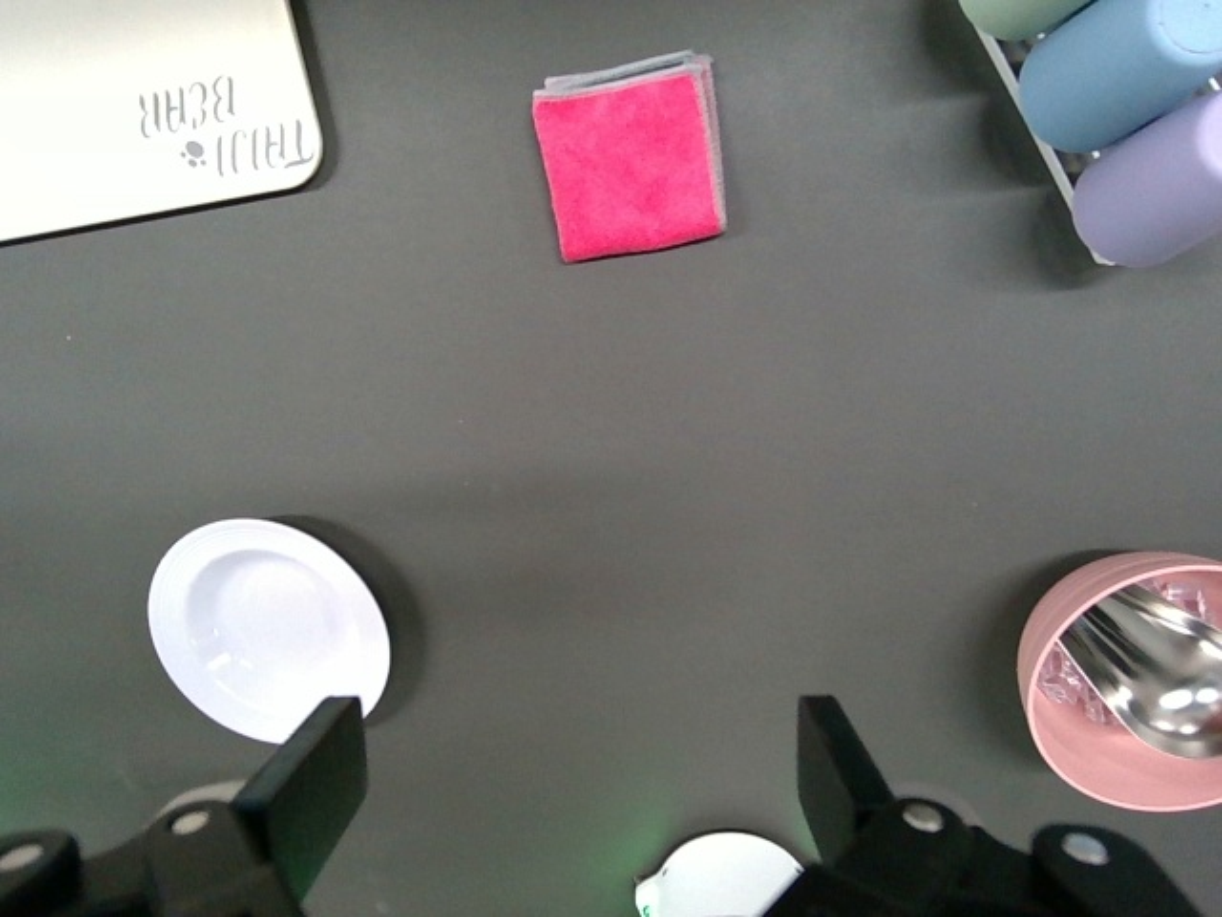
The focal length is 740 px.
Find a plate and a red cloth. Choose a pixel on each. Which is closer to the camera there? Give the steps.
Plate: pixel (264, 625), depth ≈ 66.1 cm
Red cloth: pixel (631, 148), depth ≈ 51.7 cm
Depths: 51.7 < 66.1
Answer: red cloth
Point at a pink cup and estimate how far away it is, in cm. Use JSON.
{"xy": [1104, 763], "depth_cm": 55.6}
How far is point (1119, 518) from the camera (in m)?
0.559
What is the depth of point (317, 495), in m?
0.634
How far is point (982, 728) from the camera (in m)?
0.621
